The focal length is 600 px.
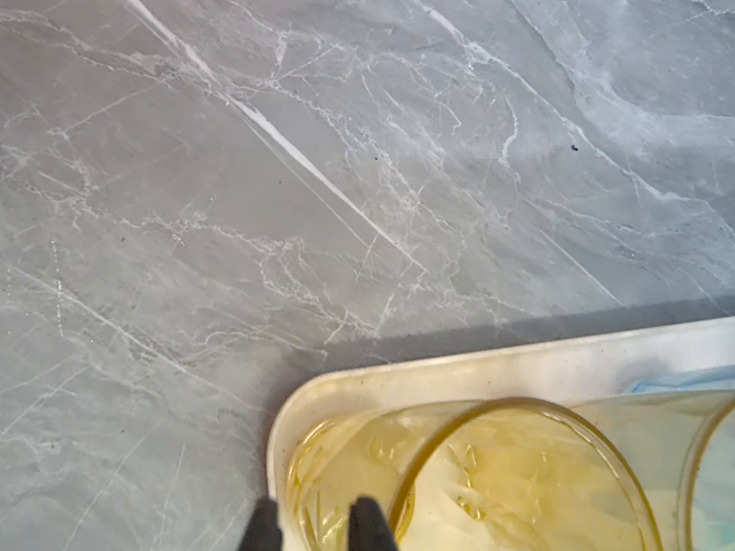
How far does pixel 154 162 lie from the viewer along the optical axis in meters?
0.282

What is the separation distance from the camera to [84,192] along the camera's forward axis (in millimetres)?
269

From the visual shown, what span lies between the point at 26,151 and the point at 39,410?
0.109 m

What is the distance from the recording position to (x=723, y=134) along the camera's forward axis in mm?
425

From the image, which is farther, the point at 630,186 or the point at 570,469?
the point at 630,186

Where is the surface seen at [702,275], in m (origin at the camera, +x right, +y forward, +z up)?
(0.208, 0.396, 0.003)

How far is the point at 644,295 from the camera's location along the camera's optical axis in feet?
1.238

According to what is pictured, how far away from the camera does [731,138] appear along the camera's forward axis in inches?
16.81

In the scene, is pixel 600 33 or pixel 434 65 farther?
pixel 600 33

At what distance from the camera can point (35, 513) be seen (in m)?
0.247

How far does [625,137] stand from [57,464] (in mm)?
364

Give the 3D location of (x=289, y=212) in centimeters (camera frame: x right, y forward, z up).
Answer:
(-4.1, 30.4, 3.2)

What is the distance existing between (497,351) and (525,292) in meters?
0.042

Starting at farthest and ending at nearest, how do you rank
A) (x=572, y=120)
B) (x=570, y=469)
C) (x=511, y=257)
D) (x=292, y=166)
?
(x=572, y=120)
(x=511, y=257)
(x=292, y=166)
(x=570, y=469)

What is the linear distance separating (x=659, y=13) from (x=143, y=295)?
1.284ft

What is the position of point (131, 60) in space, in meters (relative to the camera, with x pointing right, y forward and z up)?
(-0.121, 0.284, 0.102)

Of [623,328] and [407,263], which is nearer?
[407,263]

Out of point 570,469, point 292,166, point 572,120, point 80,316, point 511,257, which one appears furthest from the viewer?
point 572,120

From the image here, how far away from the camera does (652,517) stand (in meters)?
0.178

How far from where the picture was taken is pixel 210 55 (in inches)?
11.81

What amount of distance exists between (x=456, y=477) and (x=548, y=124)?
20.9 cm

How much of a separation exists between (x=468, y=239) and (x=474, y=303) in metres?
0.034

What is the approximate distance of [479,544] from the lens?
0.941 feet
